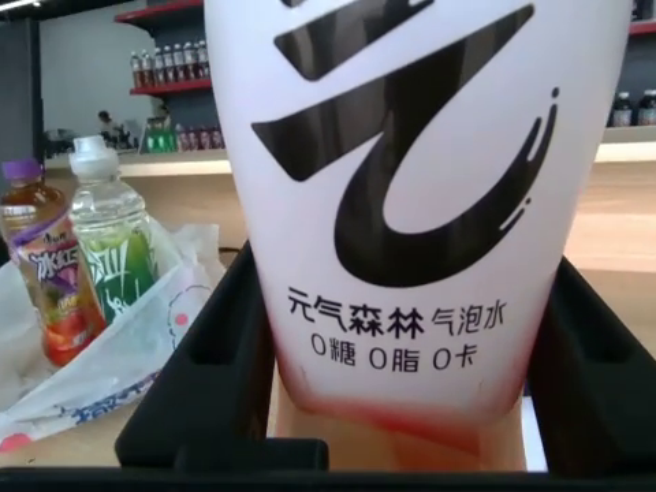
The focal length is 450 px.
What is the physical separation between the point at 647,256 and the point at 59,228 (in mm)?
660

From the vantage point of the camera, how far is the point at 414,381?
80 mm

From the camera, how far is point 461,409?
8.5cm

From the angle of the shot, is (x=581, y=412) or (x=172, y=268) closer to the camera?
(x=581, y=412)

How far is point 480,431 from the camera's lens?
8.9cm

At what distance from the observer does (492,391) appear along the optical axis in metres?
0.09

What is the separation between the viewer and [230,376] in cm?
7.9

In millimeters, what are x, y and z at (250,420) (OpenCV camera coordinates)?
(-13, 31, 80)

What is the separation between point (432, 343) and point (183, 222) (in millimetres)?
795

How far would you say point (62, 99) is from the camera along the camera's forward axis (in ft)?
13.32

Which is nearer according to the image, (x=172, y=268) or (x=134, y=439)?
(x=134, y=439)

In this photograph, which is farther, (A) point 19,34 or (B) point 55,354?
(A) point 19,34

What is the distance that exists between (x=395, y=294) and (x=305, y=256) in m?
0.02

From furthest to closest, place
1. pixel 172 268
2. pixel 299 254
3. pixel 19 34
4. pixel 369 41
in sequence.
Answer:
pixel 19 34, pixel 172 268, pixel 299 254, pixel 369 41

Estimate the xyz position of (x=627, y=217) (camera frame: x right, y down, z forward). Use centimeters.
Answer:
(36.6, -3.4, 51.6)

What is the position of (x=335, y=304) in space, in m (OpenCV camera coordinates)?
(0.002, 0.010, 0.075)

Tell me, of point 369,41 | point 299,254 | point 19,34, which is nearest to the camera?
point 369,41

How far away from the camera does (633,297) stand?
476 mm

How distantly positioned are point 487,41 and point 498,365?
0.06m

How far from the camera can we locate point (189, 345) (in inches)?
3.35

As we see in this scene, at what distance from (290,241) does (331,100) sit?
0.02 meters

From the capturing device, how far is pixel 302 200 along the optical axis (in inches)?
2.66

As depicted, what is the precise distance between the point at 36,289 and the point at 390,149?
512 mm
